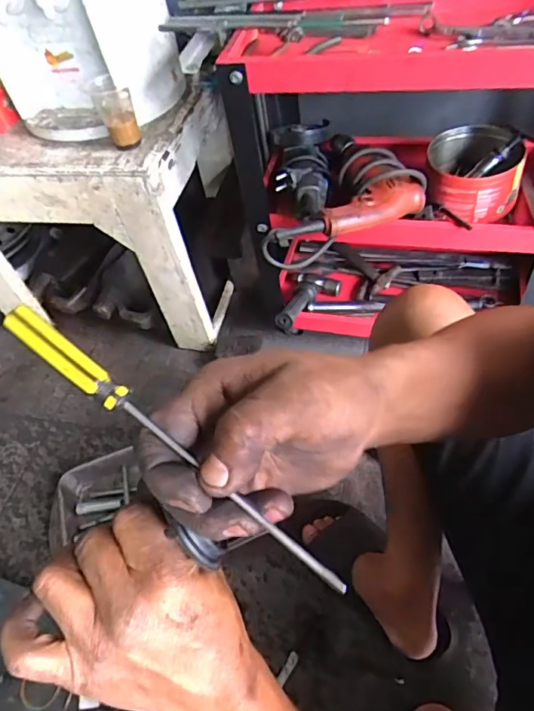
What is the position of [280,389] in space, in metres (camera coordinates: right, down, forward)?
(0.006, 0.014, 0.206)

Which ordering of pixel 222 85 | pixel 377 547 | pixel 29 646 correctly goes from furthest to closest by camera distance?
pixel 377 547 > pixel 222 85 > pixel 29 646

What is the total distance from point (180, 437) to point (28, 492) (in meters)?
0.814

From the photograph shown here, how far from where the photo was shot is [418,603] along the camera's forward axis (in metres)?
0.612

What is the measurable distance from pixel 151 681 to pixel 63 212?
757 mm

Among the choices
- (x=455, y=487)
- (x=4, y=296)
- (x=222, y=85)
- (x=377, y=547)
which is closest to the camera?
(x=455, y=487)

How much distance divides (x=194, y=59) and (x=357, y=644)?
83.8cm

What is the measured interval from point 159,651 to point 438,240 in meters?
0.672

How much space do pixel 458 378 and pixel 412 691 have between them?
561 millimetres

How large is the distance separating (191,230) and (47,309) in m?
0.379

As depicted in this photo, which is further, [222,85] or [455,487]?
[222,85]

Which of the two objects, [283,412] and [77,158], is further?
[77,158]

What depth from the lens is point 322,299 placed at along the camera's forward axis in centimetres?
101.4

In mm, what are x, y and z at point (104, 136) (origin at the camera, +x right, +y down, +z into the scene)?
(-263, -356, 802)

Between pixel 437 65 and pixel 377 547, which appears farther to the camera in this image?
pixel 377 547

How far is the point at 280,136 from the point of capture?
2.739ft

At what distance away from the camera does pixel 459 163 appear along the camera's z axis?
827mm

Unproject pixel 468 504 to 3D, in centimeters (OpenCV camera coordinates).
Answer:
(21.8, 16.1, 51.8)

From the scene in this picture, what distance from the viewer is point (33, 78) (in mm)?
822

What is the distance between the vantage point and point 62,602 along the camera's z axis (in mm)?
249

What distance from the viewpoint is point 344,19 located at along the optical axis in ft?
2.385

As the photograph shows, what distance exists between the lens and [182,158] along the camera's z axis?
831mm

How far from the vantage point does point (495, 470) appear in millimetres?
527
